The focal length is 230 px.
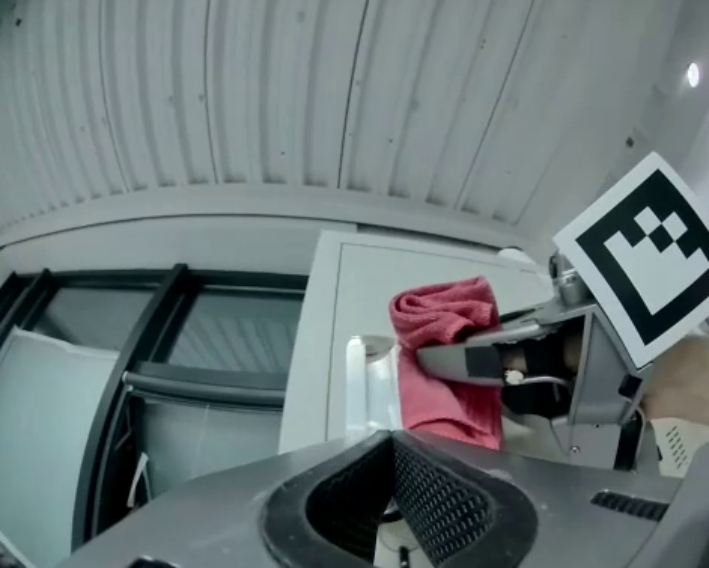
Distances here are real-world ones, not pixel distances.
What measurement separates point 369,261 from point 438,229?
1114 mm

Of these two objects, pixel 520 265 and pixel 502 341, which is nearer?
pixel 502 341

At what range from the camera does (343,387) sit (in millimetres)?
160

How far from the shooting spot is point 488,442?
11.5 centimetres

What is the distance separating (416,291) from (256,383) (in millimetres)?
869

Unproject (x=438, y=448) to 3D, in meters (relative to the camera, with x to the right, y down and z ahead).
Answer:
(0.034, 0.068, 0.075)

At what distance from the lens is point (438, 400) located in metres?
0.136

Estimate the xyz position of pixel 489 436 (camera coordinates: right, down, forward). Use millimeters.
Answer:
(92, 103, 118)

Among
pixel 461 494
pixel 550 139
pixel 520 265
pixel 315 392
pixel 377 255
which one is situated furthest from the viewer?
pixel 550 139

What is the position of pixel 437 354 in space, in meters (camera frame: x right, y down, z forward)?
(0.056, 0.047, 0.142)

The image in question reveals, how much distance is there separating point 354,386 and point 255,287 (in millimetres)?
1360

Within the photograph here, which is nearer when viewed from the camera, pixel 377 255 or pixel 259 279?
pixel 377 255

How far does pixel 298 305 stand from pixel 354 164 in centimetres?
85.5

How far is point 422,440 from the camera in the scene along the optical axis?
8.4 cm

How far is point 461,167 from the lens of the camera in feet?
3.901

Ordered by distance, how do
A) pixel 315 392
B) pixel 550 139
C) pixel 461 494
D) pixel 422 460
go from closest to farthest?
pixel 461 494, pixel 422 460, pixel 315 392, pixel 550 139

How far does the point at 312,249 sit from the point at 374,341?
1109mm

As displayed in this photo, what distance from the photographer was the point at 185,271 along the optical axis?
1286 millimetres

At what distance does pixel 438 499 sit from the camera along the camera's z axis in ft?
0.186

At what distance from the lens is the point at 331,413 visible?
0.145 meters

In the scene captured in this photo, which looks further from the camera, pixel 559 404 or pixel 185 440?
pixel 185 440

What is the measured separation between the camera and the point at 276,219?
1.190 metres

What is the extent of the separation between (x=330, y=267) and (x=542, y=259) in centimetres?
161.0
